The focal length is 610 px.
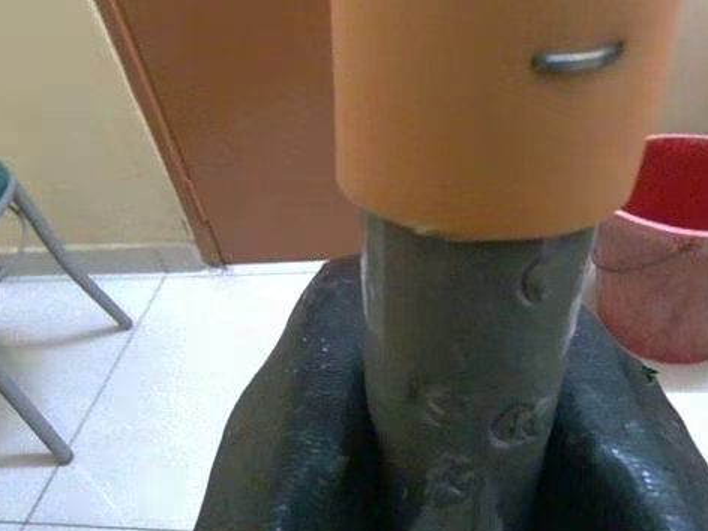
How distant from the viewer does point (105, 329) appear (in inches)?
51.20

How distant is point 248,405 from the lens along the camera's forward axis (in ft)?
0.215

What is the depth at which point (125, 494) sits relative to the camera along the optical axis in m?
0.997

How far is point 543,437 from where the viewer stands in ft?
0.203

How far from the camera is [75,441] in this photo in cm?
109.2

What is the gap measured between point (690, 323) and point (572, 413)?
38.83 inches

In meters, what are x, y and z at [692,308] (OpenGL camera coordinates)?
(0.507, -0.064, -0.889)

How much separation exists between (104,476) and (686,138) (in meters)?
1.103

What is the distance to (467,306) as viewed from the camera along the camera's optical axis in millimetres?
62

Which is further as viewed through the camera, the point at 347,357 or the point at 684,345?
the point at 684,345

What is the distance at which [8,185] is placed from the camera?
984 mm

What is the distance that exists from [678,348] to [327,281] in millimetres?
1030

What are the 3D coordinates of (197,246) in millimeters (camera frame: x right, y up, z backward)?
(-342, 42, -1359)

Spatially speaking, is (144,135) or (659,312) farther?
(144,135)

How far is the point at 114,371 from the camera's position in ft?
3.947

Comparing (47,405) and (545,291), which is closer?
(545,291)
